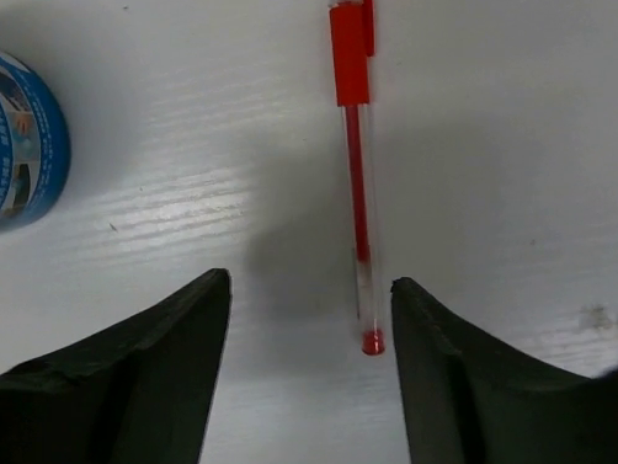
how far away is the spot at column 401, row 227 from the camera in this shot
Options: 0.27 metres | 0.16 metres

0.16 metres

How far away does the spot at column 609, row 335 sit from the point where this was shot?
Options: 0.16 metres | 0.26 metres

0.16 metres

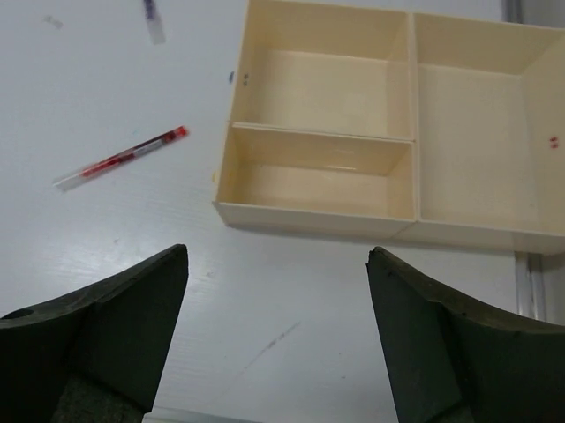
how far away is the spot at column 265, row 405 from the camera in this shot
Options: 0.45 metres | 0.30 metres

0.30 metres

How far away does the spot at column 125, row 85 sit from the point where this was shot?
Options: 0.54 metres | 0.27 metres | 0.38 metres

0.38 metres

